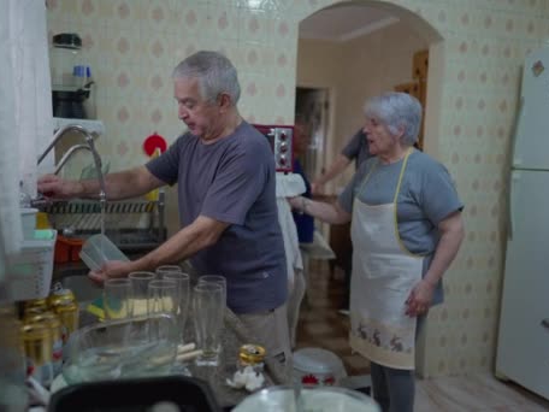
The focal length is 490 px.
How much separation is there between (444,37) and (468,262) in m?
1.25

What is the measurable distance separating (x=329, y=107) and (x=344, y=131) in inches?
16.2

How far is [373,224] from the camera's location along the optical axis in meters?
1.89

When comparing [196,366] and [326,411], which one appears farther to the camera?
[196,366]

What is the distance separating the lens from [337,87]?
5.67 meters

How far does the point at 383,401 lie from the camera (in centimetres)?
205

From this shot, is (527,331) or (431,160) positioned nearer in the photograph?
(431,160)

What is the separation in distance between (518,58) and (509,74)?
98 millimetres

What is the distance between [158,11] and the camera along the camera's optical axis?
86.8 inches

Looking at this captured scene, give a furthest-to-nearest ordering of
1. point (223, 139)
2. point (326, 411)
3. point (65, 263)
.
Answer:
1. point (65, 263)
2. point (223, 139)
3. point (326, 411)

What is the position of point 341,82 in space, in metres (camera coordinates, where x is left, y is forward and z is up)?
(-0.76, 5.64, 1.40)

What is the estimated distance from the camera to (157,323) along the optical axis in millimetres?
896

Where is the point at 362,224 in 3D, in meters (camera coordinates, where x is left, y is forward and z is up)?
(-0.34, 1.94, -0.07)

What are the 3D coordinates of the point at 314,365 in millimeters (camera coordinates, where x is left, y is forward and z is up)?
(-175, 2159, -696)

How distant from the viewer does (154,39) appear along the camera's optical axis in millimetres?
2217

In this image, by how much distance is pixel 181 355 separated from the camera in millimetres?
893

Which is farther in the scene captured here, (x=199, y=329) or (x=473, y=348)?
(x=473, y=348)

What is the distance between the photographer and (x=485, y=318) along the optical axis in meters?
2.96

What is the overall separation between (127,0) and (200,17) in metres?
0.33

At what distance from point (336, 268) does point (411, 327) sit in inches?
126

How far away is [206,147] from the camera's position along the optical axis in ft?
4.95

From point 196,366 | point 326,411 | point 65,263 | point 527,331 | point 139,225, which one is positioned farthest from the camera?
point 527,331

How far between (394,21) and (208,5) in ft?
9.21
